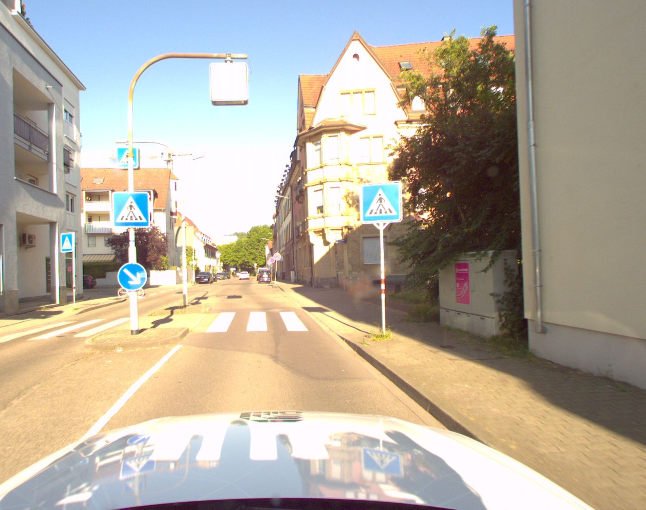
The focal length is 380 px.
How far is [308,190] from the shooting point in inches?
1062

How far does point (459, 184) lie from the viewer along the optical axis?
816cm

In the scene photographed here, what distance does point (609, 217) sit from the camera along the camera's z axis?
16.7 feet

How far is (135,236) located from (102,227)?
6329 millimetres

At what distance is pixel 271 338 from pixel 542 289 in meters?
4.87

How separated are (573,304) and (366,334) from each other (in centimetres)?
380

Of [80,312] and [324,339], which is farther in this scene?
[80,312]

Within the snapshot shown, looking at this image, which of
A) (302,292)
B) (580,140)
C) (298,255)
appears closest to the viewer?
(580,140)

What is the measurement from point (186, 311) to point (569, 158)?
11131 millimetres

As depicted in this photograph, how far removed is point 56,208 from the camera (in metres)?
16.2

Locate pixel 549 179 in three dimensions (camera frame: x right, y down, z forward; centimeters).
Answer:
(309, -103, 594)

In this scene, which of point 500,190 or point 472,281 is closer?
point 472,281

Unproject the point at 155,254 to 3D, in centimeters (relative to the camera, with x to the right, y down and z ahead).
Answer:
(-1980, -11, 4213)

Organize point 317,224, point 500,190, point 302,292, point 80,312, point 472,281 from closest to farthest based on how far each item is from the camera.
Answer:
point 472,281 < point 500,190 < point 80,312 < point 302,292 < point 317,224

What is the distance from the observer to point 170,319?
11339mm

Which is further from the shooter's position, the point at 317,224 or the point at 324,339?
the point at 317,224

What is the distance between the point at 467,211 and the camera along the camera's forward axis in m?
9.23

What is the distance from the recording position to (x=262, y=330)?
933cm

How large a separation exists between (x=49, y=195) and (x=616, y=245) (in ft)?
63.1

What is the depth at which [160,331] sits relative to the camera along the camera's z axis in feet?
27.2

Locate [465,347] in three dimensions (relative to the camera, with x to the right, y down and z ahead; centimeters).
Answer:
(236, 158, 695)

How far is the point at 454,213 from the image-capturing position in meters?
10.2

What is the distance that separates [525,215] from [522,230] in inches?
8.9
